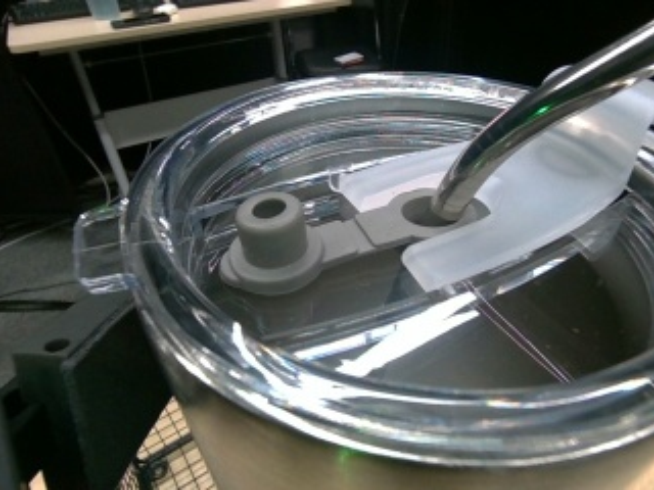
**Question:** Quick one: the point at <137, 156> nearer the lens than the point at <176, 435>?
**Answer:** no

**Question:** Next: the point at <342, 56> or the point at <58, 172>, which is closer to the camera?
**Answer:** The closer one is the point at <58, 172>.

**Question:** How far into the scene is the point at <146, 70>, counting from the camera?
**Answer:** The camera is 1.75 m from the point at <146, 70>.

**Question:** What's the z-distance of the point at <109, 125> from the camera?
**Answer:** 1.77 m.

